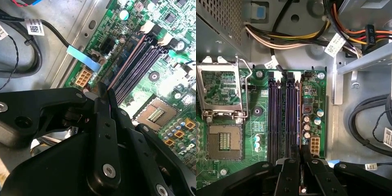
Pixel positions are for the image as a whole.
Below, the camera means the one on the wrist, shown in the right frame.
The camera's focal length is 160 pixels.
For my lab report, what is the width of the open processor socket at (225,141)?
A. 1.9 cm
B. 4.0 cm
B
